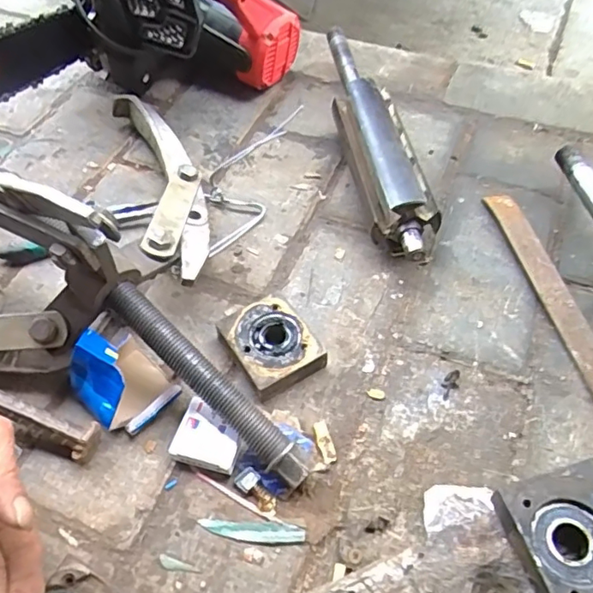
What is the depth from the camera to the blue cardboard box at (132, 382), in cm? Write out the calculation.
Edges: (79, 338), (153, 418)
Real span parallel to the image plane ≈ 8.9 cm
Apparent span = √((153 − 79)² + (418 − 338)²) = 109 px
Focal length ≈ 550 px
Distance = focal length × real span / apparent span = 550 × 8.9 / 109 = 44.9 cm
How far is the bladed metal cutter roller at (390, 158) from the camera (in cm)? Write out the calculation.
Edges: (328, 32), (426, 260)
Real span parallel to the image plane ≈ 28.5 cm
Apparent span = √((426 − 328)² + (260 − 32)²) = 248 px
Distance = focal length × real span / apparent span = 550 × 28.5 / 248 = 63.2 cm
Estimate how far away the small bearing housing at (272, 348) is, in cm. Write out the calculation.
Edges: (248, 304), (299, 382)
Real span parallel to the image plane ≈ 8.2 cm
Apparent span = √((299 − 248)² + (382 − 304)²) = 93 px
Distance = focal length × real span / apparent span = 550 × 8.2 / 93 = 48.5 cm
